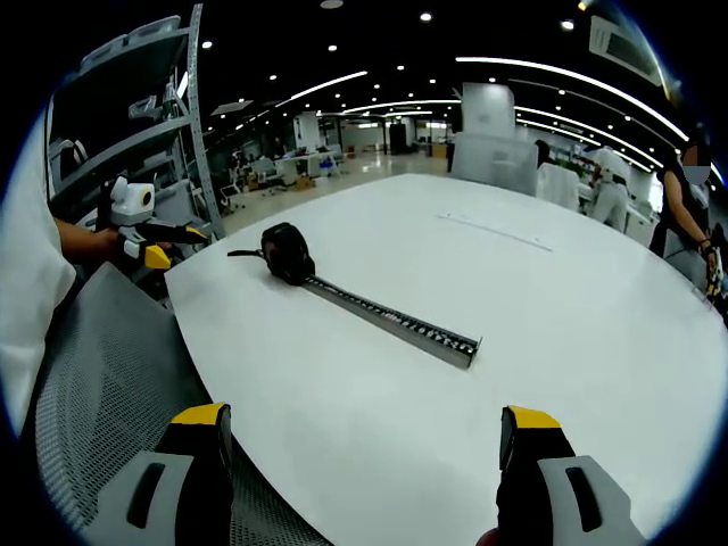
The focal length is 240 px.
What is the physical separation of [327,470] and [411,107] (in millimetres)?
6840

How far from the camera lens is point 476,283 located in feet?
0.984

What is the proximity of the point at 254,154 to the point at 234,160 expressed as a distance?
0.580 metres

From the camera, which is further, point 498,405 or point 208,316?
point 208,316

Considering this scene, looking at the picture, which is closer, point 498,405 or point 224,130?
point 498,405

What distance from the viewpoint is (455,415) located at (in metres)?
0.168

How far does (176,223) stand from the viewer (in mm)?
1023

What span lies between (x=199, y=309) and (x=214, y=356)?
0.144 metres

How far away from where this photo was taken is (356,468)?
14.2 centimetres

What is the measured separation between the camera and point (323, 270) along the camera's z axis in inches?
14.81

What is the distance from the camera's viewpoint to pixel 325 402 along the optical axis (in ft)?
0.623

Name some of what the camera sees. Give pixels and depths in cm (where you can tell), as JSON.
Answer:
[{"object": "case", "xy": [286, 251], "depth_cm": 33.9}, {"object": "grey mesh chair", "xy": [104, 388]}]

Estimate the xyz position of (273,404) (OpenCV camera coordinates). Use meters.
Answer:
(-0.085, 0.105, 0.188)

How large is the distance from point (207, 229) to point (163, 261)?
99.8 cm

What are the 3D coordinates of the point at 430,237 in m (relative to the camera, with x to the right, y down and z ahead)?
(0.113, -0.093, 0.418)

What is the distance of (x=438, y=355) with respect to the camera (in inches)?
8.63

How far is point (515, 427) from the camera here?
77mm

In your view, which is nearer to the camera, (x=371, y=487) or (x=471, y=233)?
(x=371, y=487)
